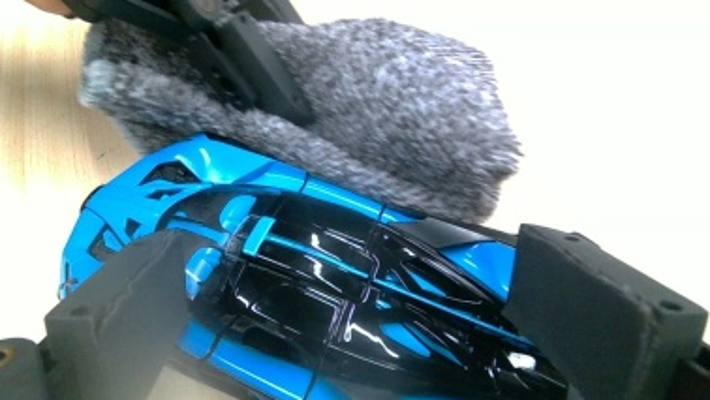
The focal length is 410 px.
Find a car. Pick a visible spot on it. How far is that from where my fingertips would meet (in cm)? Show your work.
Where the fingertips would meet: pixel (343, 248), depth ≈ 11.2 cm
Car: pixel (346, 329), depth ≈ 8.3 cm
Ahead = object depth - fingertip depth = 8.3 - 11.2 = -2.9 cm
Right of the fingertips ≈ -0.2 cm
Down from the fingertips ≈ 1.5 cm
Distance = √(ahead² + right² + down²) = √((-2.9)² + (-0.2)² + 1.5²) = 3.3 cm
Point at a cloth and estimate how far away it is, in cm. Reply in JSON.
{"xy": [410, 139], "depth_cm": 11.1}
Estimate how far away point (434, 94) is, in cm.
10.9
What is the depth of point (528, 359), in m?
0.08
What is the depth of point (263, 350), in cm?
8.3
